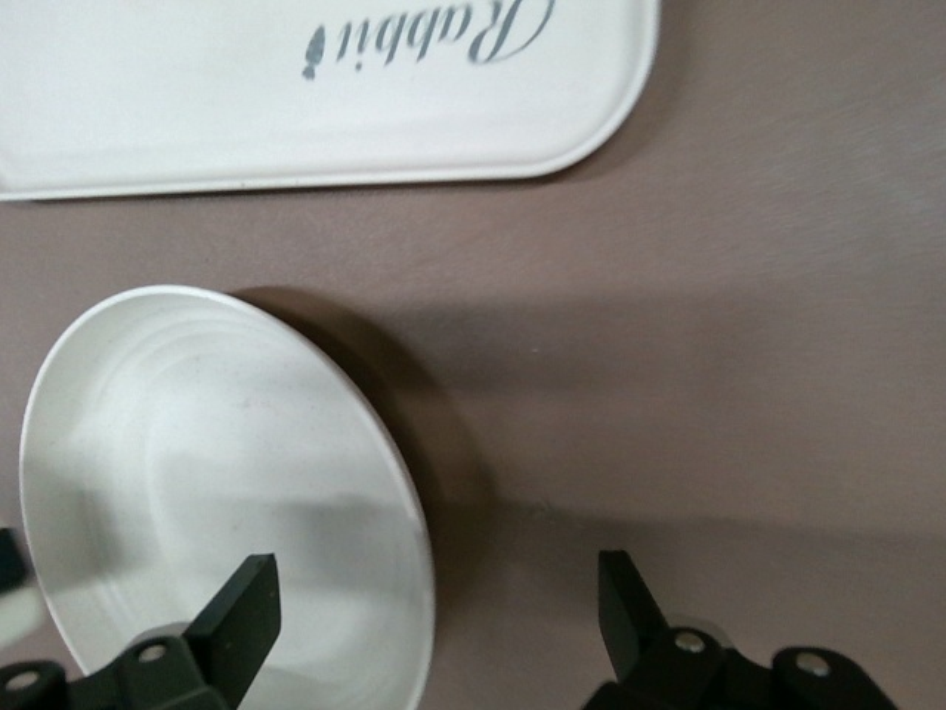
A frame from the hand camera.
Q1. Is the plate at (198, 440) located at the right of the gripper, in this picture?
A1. No

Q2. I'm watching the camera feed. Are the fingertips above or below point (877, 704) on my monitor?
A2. Above

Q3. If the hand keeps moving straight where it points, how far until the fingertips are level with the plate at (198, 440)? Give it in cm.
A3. 7.0

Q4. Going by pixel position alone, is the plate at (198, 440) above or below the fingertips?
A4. Above

